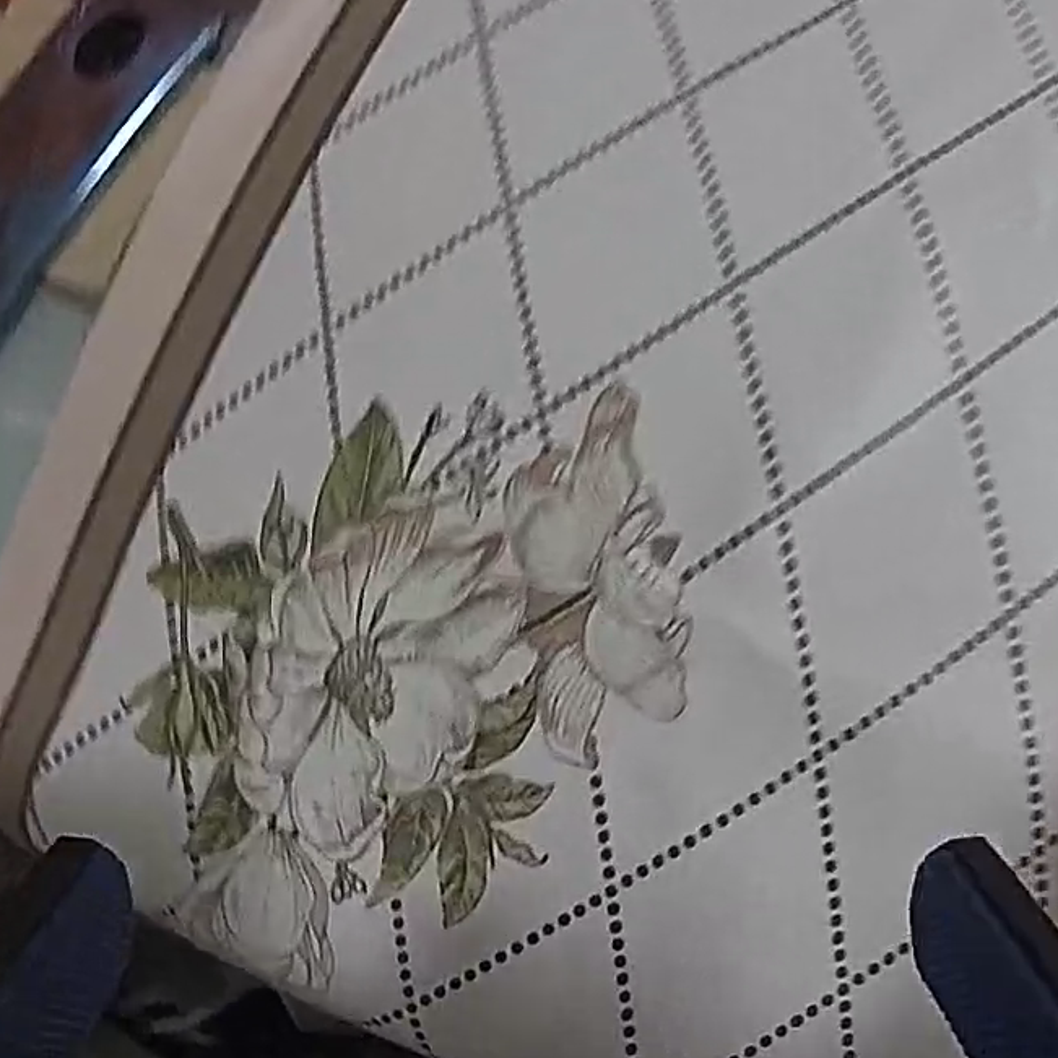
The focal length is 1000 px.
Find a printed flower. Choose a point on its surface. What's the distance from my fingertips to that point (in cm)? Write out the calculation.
Where the fingertips would meet: at (513, 818), depth ≈ 13.1 cm
Printed flower: at (585, 520), depth ≈ 26.3 cm
Ahead = object depth − fingertip depth = 26.3 − 13.1 = 13.2 cm
Right of the fingertips ≈ 1.9 cm
Down from the fingertips ≈ -4.5 cm
Straight-line distance = √(ahead² + right² + down²) = √(13.2² + 1.9² + (-4.5)²) = 14.1 cm
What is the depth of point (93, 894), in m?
0.10
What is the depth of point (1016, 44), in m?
0.26
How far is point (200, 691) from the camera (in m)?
0.28
